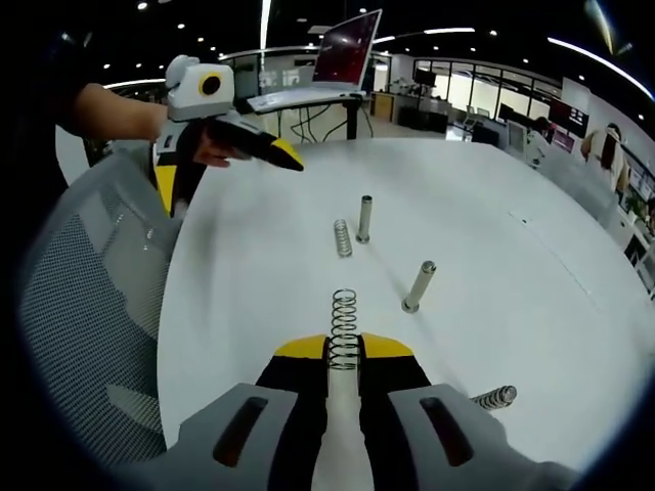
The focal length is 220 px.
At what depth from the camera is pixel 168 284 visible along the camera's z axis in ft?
0.65

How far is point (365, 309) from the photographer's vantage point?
0.622 feet

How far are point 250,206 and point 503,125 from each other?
5.09m

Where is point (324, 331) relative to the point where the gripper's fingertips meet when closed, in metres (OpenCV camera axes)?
(-0.014, 0.015, 0.047)

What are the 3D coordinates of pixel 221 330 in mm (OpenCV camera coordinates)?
(-104, 81, 166)

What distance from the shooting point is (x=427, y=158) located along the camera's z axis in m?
0.52

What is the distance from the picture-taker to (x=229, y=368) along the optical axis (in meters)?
0.14

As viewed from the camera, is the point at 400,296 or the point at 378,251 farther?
the point at 378,251

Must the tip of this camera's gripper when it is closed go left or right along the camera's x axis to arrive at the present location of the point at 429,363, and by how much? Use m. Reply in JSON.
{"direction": "right", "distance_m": 0.073}

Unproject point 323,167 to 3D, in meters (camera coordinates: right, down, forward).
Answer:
(-0.026, -0.158, 0.441)

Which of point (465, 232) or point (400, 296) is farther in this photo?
point (465, 232)

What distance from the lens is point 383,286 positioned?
20.9 centimetres

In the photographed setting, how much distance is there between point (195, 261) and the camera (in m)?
0.23

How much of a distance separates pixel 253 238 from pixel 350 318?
0.16 metres

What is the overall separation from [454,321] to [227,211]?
1.120ft

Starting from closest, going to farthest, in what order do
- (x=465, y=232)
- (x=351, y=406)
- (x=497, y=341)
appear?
1. (x=351, y=406)
2. (x=497, y=341)
3. (x=465, y=232)

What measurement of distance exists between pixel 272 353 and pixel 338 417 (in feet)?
0.24

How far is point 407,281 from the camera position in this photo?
21.3 cm

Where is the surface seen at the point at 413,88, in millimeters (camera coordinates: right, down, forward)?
(1857, -3666, 3993)

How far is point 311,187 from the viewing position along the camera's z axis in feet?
1.21

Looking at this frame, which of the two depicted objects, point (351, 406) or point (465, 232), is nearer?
point (351, 406)

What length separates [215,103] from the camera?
179mm

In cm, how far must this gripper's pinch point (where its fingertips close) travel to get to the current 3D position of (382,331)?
6.1

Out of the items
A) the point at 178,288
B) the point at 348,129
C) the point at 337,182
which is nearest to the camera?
the point at 178,288

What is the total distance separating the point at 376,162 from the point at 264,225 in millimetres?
311

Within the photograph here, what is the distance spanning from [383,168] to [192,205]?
1.289 ft

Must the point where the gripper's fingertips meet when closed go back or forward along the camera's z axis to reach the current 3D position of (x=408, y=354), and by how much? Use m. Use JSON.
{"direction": "back", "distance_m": 0.046}
